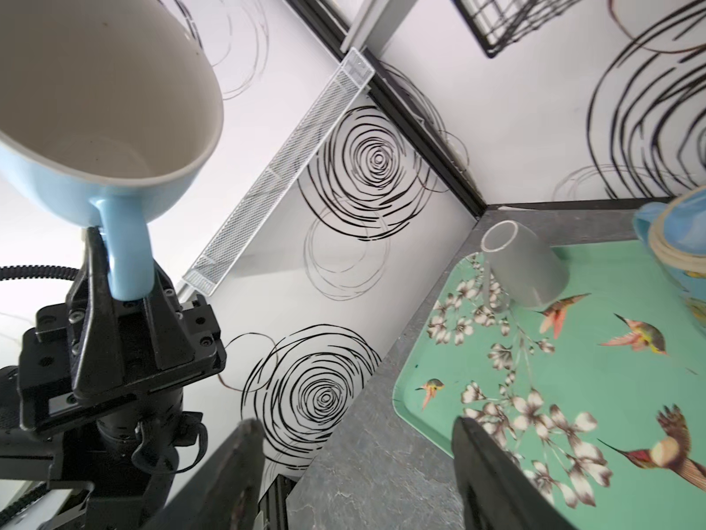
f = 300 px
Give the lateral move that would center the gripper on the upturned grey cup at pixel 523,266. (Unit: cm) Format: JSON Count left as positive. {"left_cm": -21.8}
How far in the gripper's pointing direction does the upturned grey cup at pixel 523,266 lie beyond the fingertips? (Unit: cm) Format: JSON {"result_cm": 27.6}
